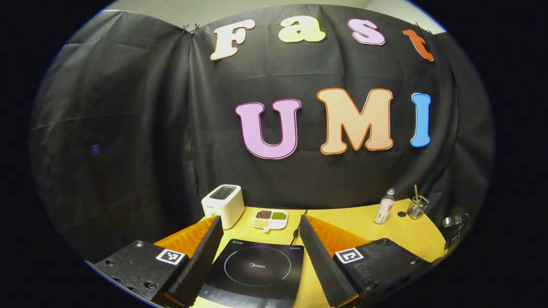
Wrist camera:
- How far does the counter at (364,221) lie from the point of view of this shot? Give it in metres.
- Roughly 0.541 metres.
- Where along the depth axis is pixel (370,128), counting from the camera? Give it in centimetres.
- About 55.6 centimetres from the camera.
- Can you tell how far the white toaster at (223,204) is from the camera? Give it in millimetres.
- 504 millimetres.
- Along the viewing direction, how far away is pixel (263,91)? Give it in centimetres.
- 61.0 centimetres or so.
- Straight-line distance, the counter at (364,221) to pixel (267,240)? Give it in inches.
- Best guess: 16.4 inches.
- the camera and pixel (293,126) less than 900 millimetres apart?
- Yes
